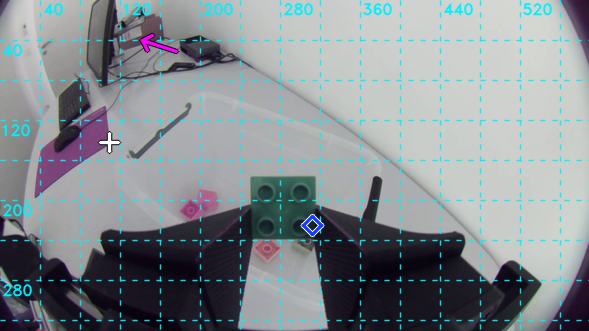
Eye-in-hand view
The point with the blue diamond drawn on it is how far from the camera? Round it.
About 10 centimeters.
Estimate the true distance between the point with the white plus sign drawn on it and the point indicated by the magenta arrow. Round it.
Straight line: 168 centimeters.
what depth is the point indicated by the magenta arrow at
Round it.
It's 141 centimeters away.
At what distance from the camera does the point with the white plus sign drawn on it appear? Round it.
Somewhere near 42 centimeters.
